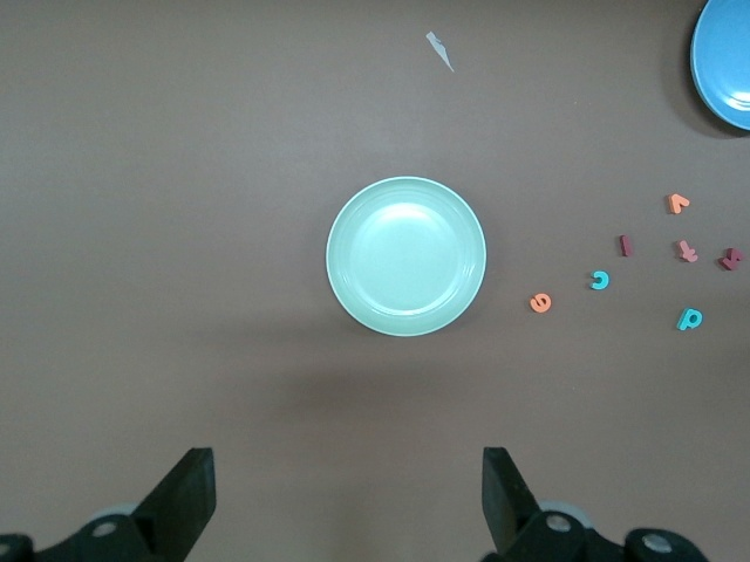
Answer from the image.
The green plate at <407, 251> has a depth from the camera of 22.7 inches.
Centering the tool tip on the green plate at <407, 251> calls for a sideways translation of 1.8 inches right.
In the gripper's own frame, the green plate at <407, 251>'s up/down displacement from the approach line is 2.8 inches up.
